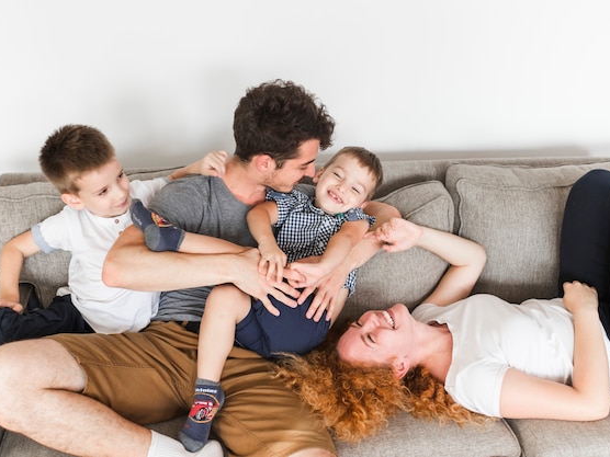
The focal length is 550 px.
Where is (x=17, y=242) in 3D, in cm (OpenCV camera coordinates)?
(-95, 5, 182)

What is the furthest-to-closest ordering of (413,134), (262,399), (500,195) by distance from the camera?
(413,134) → (500,195) → (262,399)

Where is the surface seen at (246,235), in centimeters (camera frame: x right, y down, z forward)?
(-20, 2, 187)

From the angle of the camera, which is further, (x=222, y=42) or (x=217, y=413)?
(x=222, y=42)

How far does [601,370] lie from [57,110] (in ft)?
6.93

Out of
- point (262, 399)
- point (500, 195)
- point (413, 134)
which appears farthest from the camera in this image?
point (413, 134)

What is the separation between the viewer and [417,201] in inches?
79.7

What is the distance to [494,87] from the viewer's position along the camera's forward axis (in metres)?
2.39

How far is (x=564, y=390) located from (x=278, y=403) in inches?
33.3

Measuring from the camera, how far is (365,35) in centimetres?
221

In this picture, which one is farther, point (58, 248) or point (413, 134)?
point (413, 134)

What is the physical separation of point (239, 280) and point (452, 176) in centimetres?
98

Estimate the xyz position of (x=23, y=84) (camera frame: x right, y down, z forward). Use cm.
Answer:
(-107, -55, 210)

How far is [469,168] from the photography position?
7.04ft

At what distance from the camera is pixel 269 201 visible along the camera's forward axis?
1855 millimetres

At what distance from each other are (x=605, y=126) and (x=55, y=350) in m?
2.45

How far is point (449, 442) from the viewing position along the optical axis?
1.62 m

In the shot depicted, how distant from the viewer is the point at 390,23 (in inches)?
86.7

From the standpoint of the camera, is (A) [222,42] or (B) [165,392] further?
(A) [222,42]

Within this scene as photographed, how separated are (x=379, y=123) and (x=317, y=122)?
708 millimetres

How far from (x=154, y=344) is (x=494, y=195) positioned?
131 cm

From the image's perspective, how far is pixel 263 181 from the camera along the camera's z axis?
180 cm

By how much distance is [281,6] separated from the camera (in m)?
2.11
